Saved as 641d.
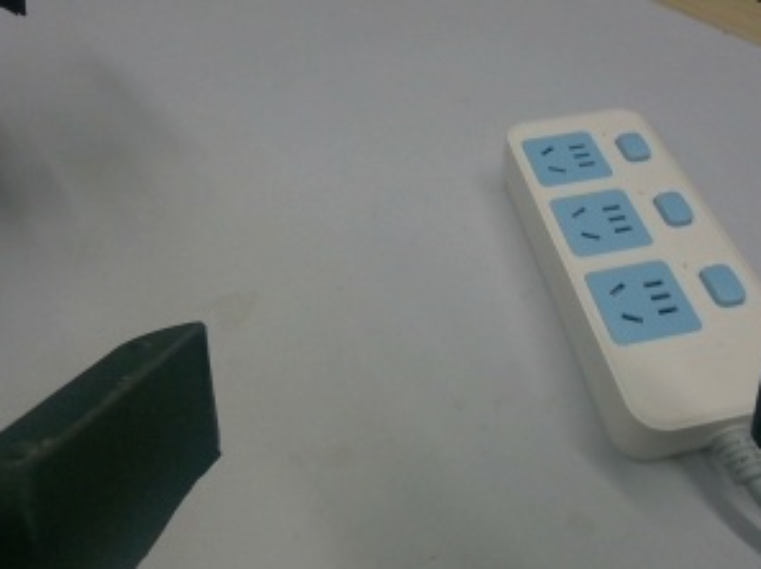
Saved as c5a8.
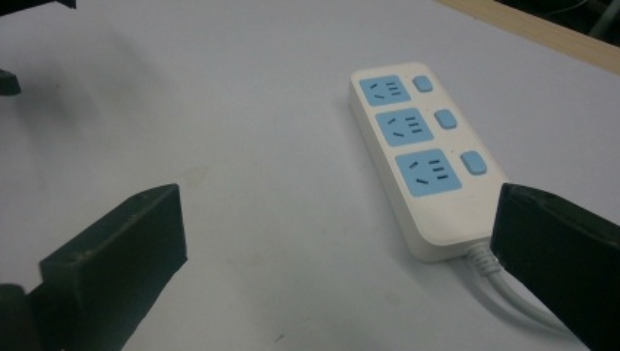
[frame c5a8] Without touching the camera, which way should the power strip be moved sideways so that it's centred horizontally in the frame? left
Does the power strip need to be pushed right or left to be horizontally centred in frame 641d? left
